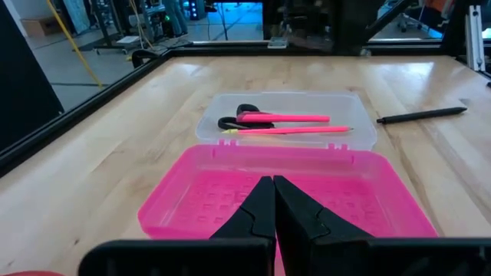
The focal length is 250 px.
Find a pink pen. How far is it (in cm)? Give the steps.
Position in the image: (248, 117)
Opposite edges: (237, 117), (329, 117)
Apparent size = 329 - 237 = 92 px
Real size ≈ 13.7 cm
Depth = focal length * real size / apparent size = 250 * 13.7 / 92 = 37.2 cm
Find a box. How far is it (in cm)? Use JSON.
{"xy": [43, 26], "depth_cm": 417.1}
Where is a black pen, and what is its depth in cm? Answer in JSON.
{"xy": [454, 110], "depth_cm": 37.1}
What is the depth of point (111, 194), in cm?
28.0
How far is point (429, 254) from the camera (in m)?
0.034
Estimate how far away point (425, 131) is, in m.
0.342
